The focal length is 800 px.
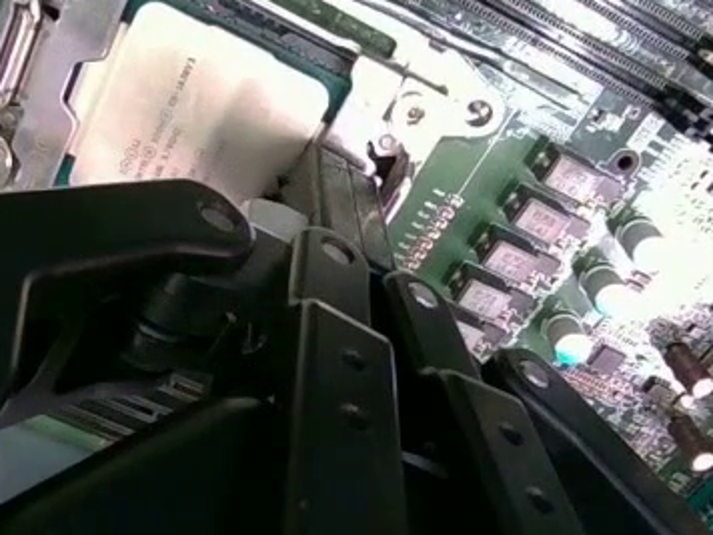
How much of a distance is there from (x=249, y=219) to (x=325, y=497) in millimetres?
66

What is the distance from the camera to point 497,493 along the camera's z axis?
0.287ft

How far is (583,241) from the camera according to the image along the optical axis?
174 mm

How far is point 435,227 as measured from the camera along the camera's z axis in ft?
0.560

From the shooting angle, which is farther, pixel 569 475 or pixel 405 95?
pixel 405 95

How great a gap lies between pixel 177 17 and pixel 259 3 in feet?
0.052

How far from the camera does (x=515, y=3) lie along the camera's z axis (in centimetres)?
14.7

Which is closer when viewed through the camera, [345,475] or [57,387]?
[345,475]

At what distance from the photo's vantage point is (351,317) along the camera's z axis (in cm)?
10.9

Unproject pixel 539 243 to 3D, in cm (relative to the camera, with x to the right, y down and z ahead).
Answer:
(3.8, -0.5, 17.0)

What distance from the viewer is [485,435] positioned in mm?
96

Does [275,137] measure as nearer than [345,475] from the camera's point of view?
No

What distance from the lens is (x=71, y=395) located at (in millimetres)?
101

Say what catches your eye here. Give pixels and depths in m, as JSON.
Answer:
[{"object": "metal bracket", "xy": [33, 25], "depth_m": 0.138}, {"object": "cpu", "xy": [183, 95], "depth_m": 0.144}]

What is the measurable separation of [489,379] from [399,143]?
53mm

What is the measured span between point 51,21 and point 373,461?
0.103 m

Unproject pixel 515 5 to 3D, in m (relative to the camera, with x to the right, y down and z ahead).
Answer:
(0.029, -0.048, 0.147)

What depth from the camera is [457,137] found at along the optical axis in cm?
16.1
